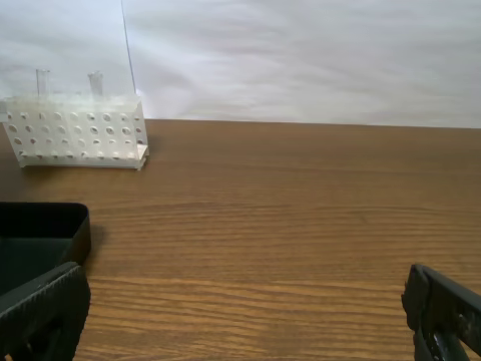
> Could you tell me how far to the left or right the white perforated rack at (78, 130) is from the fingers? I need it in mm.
Estimate: 247 millimetres left.
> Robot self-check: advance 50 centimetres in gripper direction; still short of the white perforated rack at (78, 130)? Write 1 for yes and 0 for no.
0
